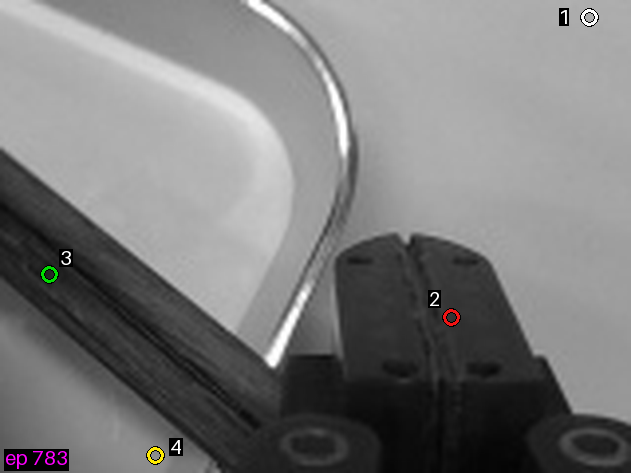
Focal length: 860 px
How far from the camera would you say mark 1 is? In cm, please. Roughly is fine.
around 15 centimetres

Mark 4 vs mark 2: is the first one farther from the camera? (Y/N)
Y

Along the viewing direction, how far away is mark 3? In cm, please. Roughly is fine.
around 12 centimetres

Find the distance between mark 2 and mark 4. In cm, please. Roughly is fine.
around 6 centimetres

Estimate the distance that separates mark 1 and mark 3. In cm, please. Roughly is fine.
around 10 centimetres

